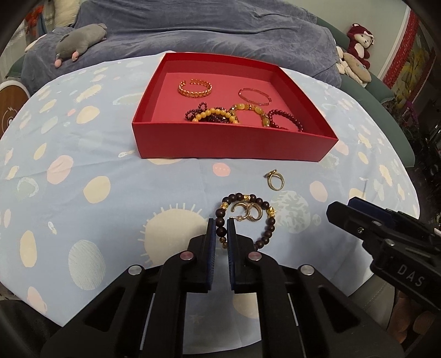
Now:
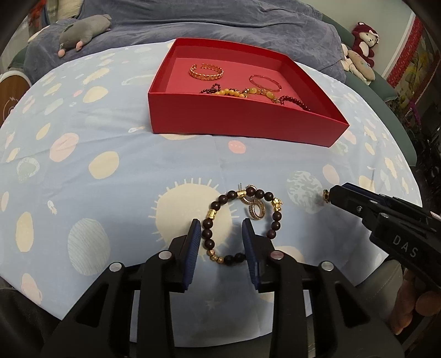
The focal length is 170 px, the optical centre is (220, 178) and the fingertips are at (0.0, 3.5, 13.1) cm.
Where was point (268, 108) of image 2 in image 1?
[251, 132]
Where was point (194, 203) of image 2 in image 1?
[178, 228]
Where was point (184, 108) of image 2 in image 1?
[168, 136]
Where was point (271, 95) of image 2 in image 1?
[260, 110]
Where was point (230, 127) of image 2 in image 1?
[214, 150]
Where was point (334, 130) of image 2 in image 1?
[323, 145]
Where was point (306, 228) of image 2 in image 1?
[289, 247]
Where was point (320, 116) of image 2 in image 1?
[308, 135]
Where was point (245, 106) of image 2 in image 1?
[229, 131]
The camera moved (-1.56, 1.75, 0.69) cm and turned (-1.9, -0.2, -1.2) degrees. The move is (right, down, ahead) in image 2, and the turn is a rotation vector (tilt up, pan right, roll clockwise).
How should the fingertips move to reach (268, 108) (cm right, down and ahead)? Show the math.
In image 1: (251, 132)
Lens distortion: too large to triangulate
Estimated depth ≈ 15.0 cm
Right of the camera ≈ 4.6 cm
Down from the camera ≈ -6.8 cm
Offset = (right, down, depth) - fingertips = (4.6, -6.8, 15.0) - (0.0, 3.5, 13.1) = (4.6, -10.3, 1.9) cm
Between the fingers? no
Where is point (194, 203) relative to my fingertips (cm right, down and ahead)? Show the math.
In image 1: (178, 228)
Lens distortion: too large to triangulate
Estimated depth ≈ 13.6 cm
Right of the camera = (x - centre x) × depth / focal length = (194 - 220) × 13.6 / 170 = -2.1 cm
Down from the camera = (y - centre y) × depth / focal length = (203 - 178) × 13.6 / 170 = 2.0 cm
Offset = (right, down, depth) - fingertips = (-2.1, 2.0, 13.6) - (0.0, 3.5, 13.1) = (-2.1, -1.5, 0.5) cm
Between the fingers? maybe
